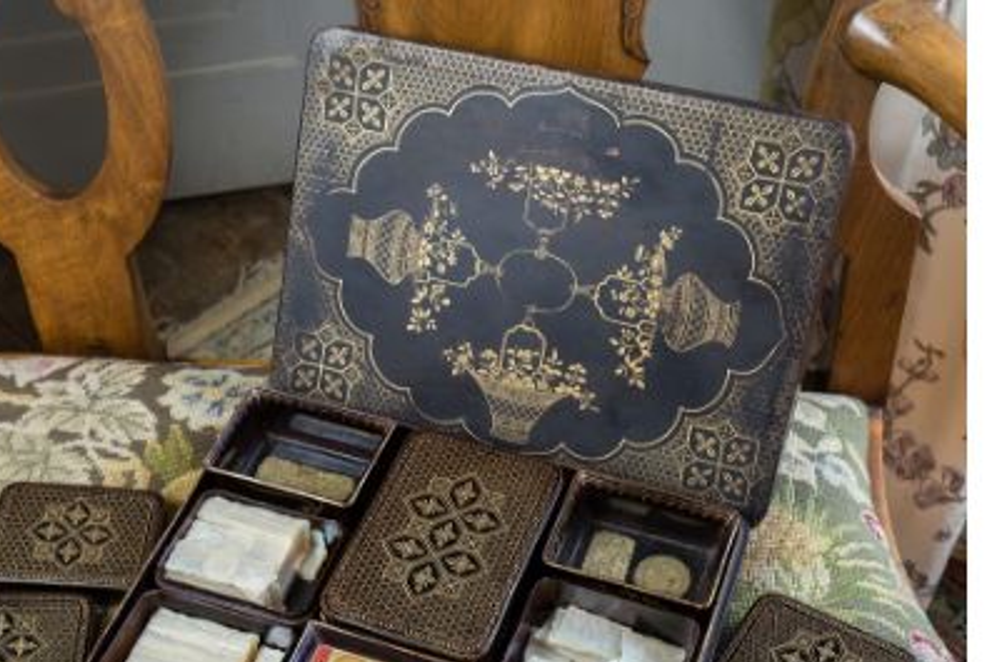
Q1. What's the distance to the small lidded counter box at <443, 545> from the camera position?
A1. 42.9 inches

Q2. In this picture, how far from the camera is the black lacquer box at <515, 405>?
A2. 44.6 inches

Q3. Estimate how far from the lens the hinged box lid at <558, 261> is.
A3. 43.3 inches

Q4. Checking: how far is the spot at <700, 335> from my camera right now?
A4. 42.8 inches

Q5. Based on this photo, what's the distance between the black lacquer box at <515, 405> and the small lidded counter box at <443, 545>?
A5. 3.6 inches

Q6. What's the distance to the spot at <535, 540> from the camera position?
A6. 42.8 inches

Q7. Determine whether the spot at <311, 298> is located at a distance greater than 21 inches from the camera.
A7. yep

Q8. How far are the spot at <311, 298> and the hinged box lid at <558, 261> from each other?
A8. 5.4 inches

